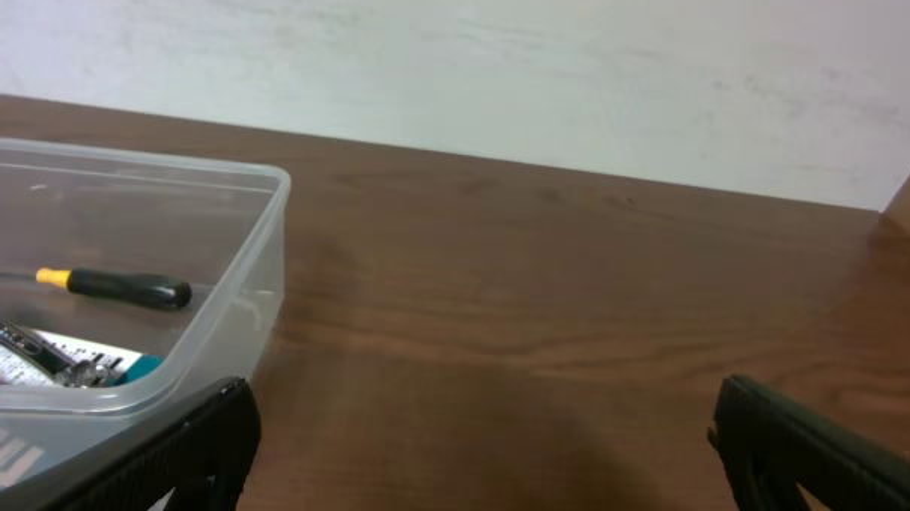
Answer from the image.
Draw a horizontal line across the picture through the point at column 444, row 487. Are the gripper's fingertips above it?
yes
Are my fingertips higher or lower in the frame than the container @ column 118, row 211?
lower
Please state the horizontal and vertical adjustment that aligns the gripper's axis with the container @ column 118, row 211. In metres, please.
0.240 m to the left; 0.046 m down
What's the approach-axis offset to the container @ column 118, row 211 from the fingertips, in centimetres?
22.6 cm
